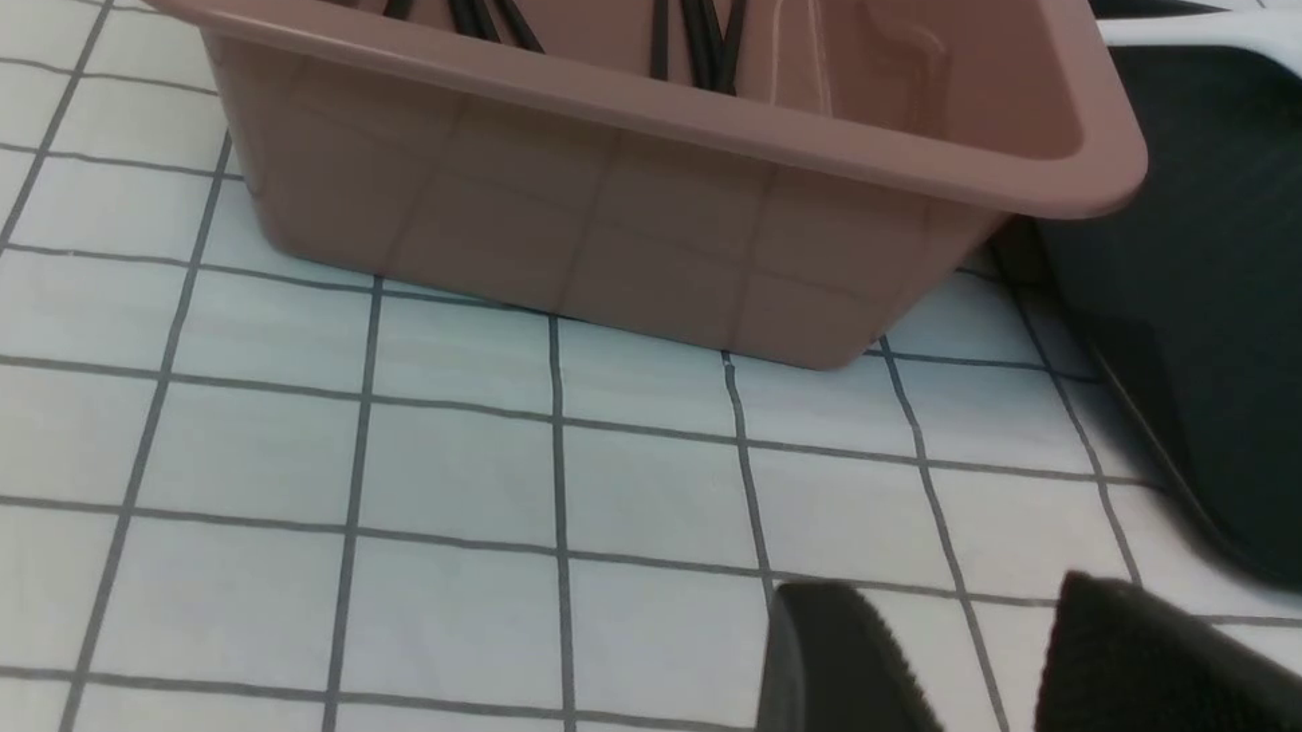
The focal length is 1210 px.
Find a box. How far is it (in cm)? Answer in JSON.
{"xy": [629, 208], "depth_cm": 26.7}
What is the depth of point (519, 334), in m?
0.30
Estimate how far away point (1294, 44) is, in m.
0.43
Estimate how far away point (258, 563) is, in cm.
24.6
